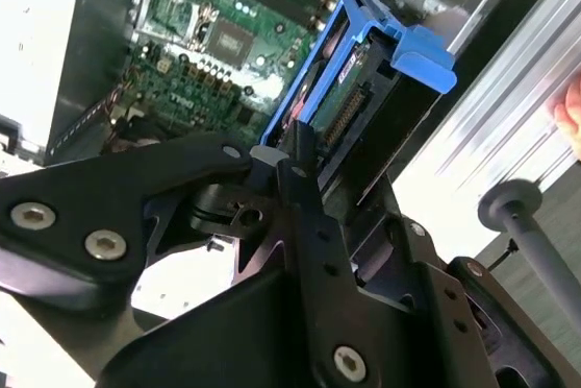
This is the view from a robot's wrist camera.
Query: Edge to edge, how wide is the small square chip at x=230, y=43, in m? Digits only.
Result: 0.040
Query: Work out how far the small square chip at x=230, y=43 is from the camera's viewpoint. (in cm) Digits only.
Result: 42.1
